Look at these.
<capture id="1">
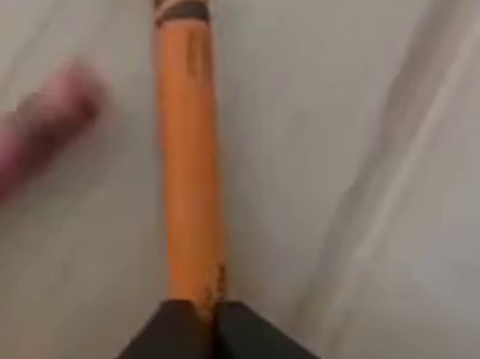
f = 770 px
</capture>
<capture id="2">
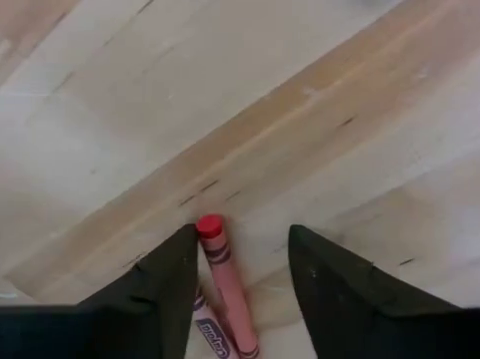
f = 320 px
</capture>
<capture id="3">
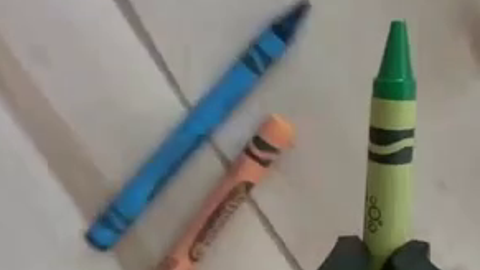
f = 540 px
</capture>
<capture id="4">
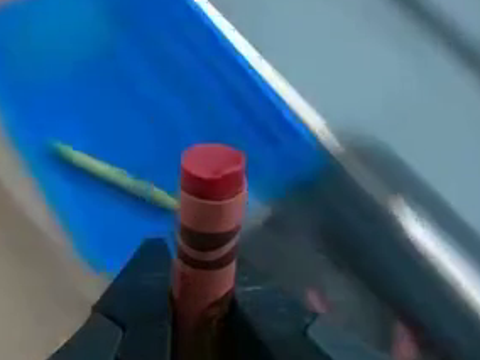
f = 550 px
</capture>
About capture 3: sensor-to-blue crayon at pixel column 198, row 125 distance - 0.158 m
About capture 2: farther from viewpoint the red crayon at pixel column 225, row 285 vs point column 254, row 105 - the red crayon at pixel column 225, row 285
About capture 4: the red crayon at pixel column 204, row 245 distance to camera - 0.075 m
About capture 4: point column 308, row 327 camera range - 0.075 m
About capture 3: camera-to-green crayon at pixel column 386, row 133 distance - 0.097 m
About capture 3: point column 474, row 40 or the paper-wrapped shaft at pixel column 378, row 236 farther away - point column 474, row 40
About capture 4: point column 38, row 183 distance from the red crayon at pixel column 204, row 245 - 0.221 m
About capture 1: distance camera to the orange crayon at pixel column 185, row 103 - 0.114 m
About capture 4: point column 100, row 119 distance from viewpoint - 0.299 m
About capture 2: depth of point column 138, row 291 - 0.061 m
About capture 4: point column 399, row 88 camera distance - 1.442 m
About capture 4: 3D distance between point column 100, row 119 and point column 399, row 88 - 1.249 m
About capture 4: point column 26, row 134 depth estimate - 0.282 m
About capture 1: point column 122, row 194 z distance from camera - 0.119 m
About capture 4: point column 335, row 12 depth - 1.518 m
